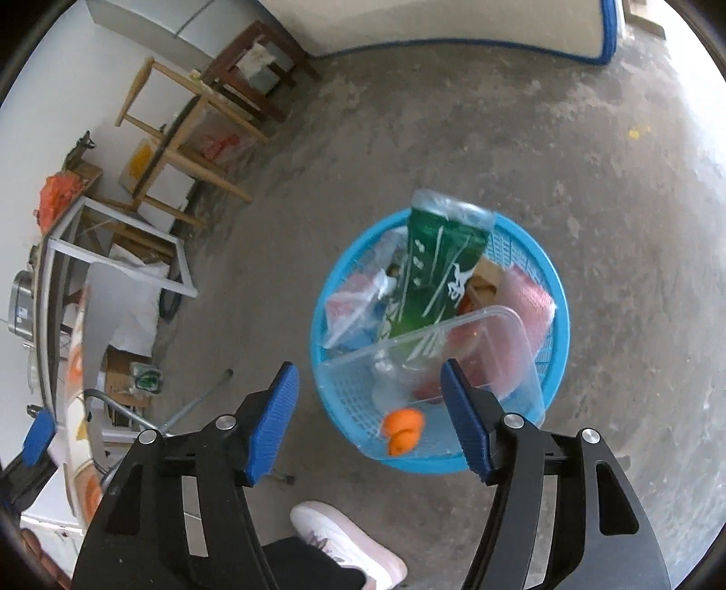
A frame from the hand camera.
### At what distance from the camera does the pink wrapper at (529, 304) appear in meters? Number only.
0.19

### At what distance from the camera does the grey floor at (454, 150) appear in meters? Number only.
0.52

### At what distance from the camera does the blue basket at (556, 291) appear in meters? Number only.
0.19

### At what distance from the camera does pixel (423, 325) appear in meters? Number only.
0.23

### At what distance from the camera does the green bottle at (438, 272) appear in meters? Number only.
0.21

### At what distance from the camera does the white shoe at (350, 540) appear in meters? Number only.
0.38

